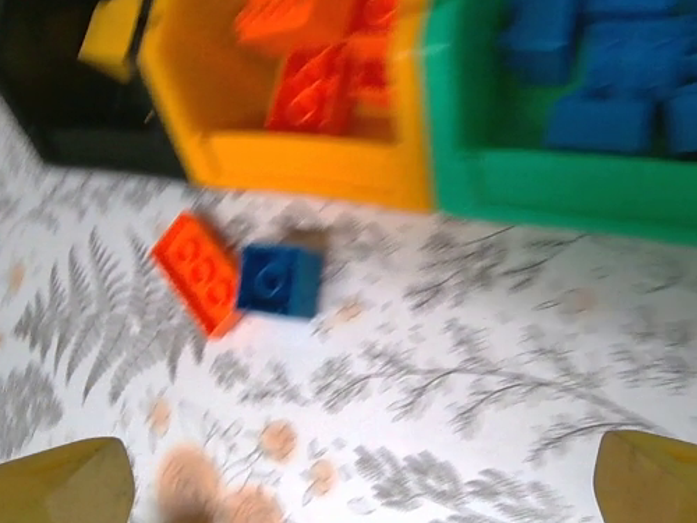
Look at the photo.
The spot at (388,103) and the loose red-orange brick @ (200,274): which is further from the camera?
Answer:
the loose red-orange brick @ (200,274)
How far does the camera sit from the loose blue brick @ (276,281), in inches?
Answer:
9.8 inches
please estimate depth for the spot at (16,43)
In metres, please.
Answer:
0.284 metres
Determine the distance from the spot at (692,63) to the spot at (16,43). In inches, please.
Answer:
12.4 inches
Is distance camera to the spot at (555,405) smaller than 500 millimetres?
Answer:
yes
